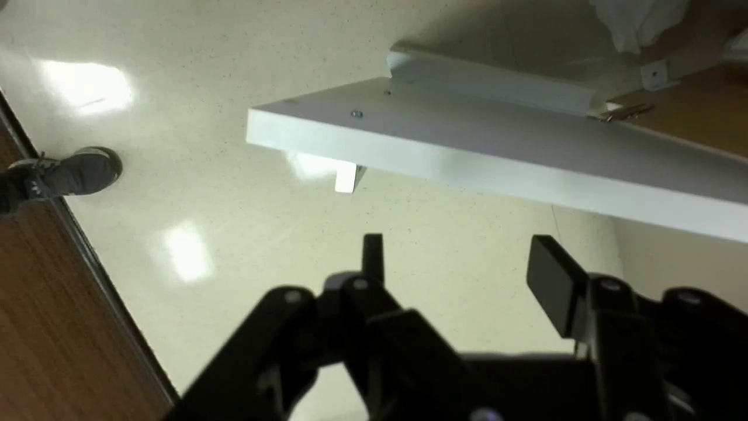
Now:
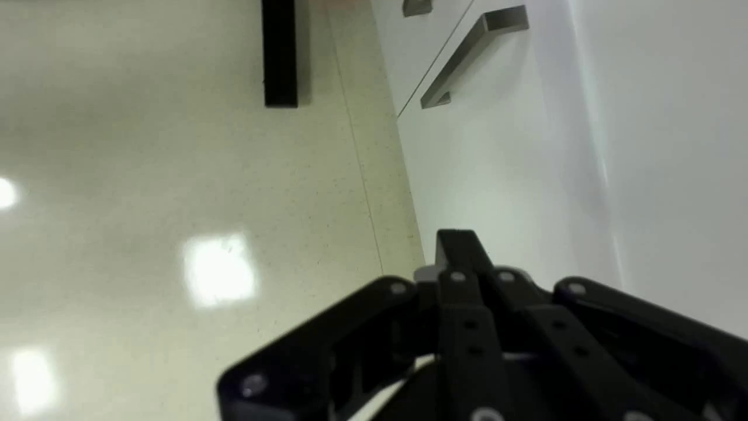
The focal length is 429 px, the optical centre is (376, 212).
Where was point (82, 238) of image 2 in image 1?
[226, 86]
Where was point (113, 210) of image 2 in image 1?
[247, 54]
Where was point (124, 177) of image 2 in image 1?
[251, 16]
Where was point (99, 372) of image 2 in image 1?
[264, 207]
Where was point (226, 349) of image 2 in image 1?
[370, 179]
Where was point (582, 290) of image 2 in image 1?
on the gripper
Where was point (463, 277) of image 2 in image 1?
on the gripper
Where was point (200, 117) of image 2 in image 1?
out of view
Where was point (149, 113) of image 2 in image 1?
out of view
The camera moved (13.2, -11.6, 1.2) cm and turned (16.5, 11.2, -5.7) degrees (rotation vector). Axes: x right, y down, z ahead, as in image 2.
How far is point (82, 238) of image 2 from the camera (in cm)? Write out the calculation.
Same point in image 1: (226, 86)
Lens distortion: small
Without the rotation = (226, 86) rotated by (-16.5, -11.2, 5.7) degrees = (142, 189)
Disparity in x = 142 - 82 = 60 px
Pixels from centre = 142 - 376 = -234 px
Depth = (focal length * move right - pixels from centre * move ahead) / disparity = (429 * 13.2 - (-234) * 1.2) / 60 = (5662.8 - (-280.8)) / 60 = 5943.6 / 60 = 99.1 cm
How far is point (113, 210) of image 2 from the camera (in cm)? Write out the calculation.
Same point in image 1: (247, 54)
Lens distortion: small
Without the rotation = (247, 54) rotated by (-16.5, -11.2, 5.7) degrees = (172, 162)
Disparity in x = 172 - 113 = 59 px
Pixels from centre = 172 - 376 = -204 px
Depth = (focal length * move right - pixels from centre * move ahead) / disparity = (429 * 13.2 - (-204) * 1.2) / 59 = (5662.8 - (-244.8)) / 59 = 5907.6 / 59 = 100.1 cm
